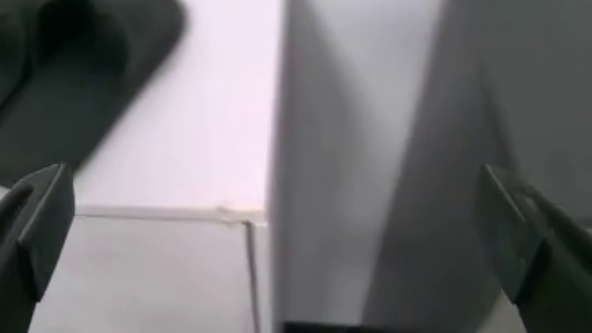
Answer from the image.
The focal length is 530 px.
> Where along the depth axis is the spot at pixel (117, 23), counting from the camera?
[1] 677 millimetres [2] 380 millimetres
[2] 380 millimetres
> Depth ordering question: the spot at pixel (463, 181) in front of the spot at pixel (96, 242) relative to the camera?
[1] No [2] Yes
[1] No
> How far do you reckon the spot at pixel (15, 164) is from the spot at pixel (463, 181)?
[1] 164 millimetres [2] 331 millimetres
[2] 331 millimetres
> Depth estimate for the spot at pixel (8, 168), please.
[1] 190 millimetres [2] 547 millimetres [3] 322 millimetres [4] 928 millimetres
[3] 322 millimetres
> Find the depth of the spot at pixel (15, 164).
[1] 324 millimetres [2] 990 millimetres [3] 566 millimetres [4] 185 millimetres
[1] 324 millimetres
